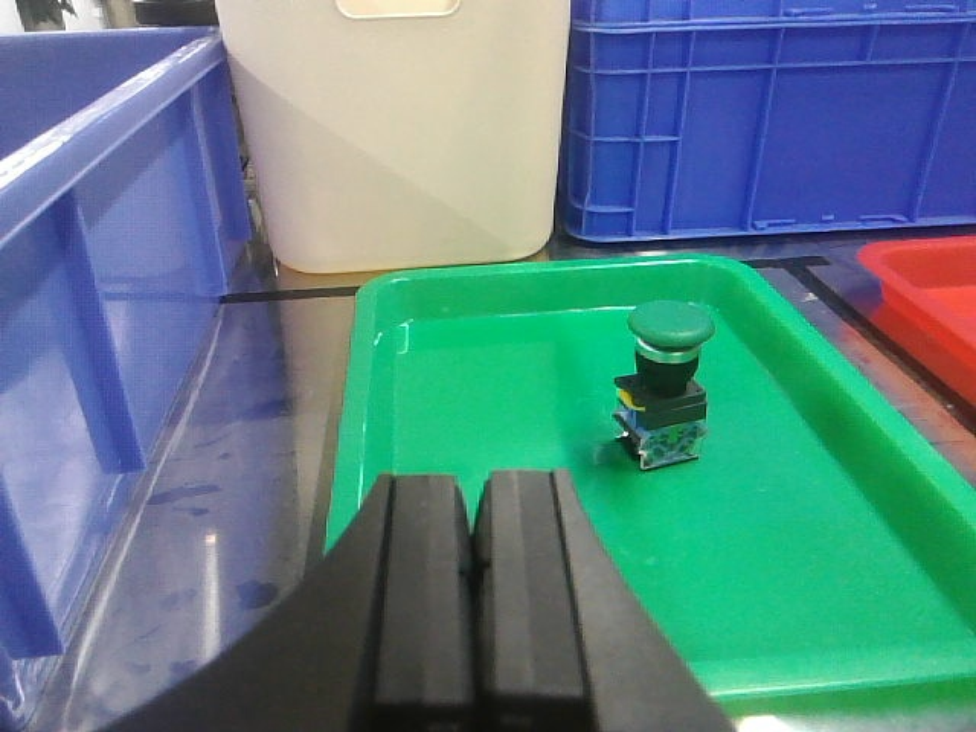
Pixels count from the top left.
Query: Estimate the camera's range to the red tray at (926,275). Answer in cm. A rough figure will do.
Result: 52
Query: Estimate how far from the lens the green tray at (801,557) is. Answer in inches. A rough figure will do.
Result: 12
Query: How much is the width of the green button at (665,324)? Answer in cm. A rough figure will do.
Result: 4
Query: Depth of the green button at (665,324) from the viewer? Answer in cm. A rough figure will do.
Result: 34
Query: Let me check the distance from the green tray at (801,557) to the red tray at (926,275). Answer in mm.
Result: 303
